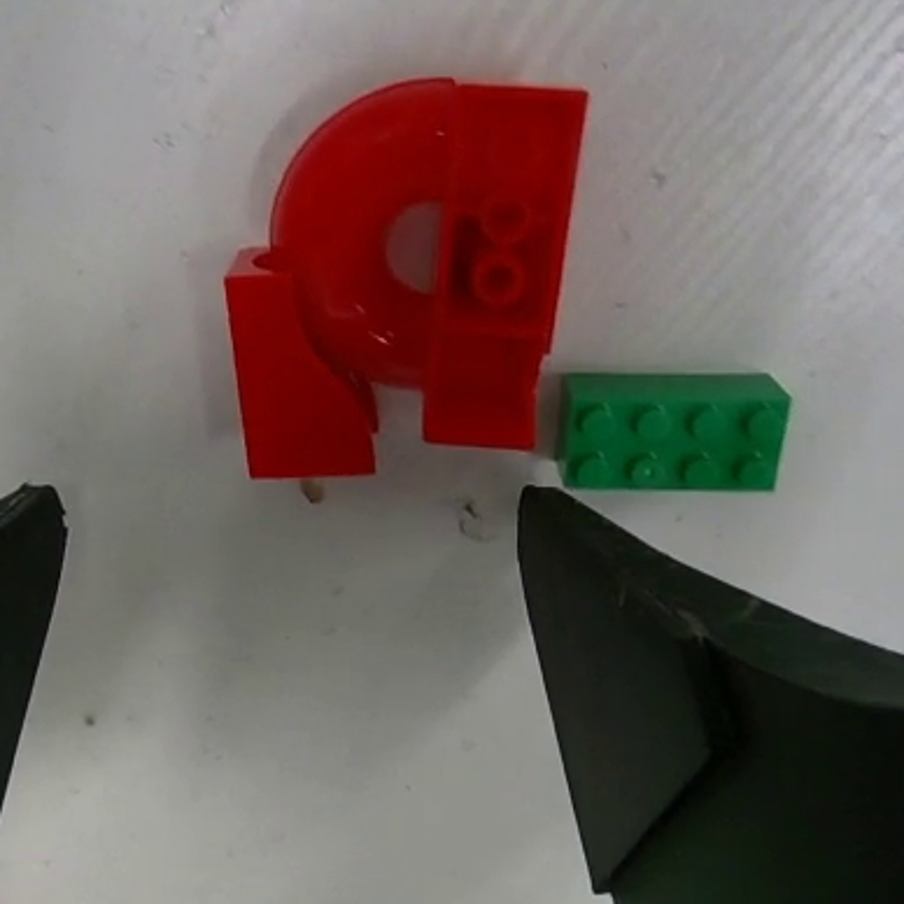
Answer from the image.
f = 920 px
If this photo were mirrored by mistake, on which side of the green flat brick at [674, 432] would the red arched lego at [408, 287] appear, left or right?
Right

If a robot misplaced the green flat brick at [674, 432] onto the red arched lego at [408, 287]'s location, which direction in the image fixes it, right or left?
Right

